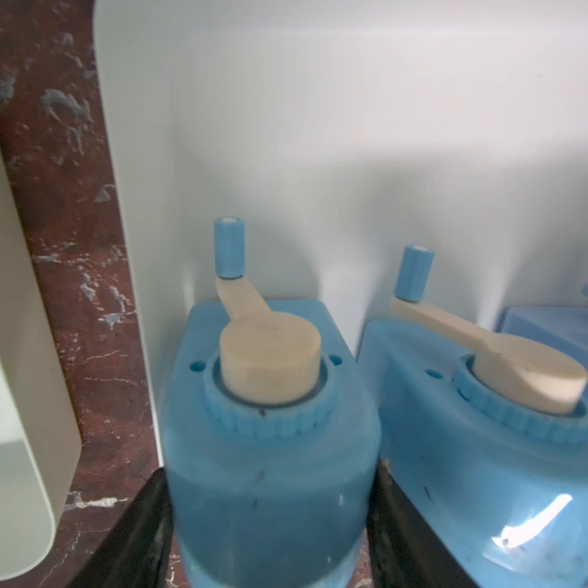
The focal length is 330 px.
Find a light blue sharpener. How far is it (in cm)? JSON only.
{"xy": [271, 470], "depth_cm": 6.8}
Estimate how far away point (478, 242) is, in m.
0.15
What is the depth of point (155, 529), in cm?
7.7
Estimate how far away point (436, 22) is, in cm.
11.8
